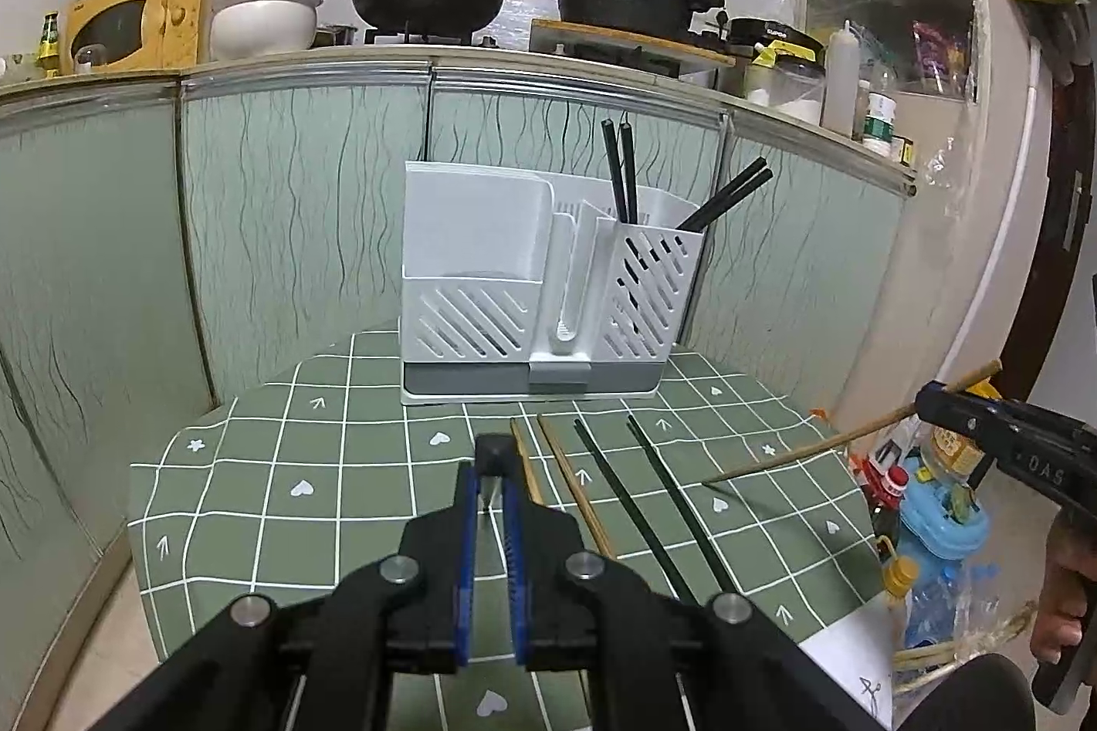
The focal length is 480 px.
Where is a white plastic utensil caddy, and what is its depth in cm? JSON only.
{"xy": [526, 292], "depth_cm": 35.2}
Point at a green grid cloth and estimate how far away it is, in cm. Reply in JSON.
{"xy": [299, 483], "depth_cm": 29.4}
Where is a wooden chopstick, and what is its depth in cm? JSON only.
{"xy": [547, 431], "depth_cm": 36.9}
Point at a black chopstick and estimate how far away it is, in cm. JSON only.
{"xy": [621, 493], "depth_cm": 31.5}
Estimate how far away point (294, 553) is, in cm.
24.7
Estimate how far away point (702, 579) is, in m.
0.254
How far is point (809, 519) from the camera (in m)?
0.299
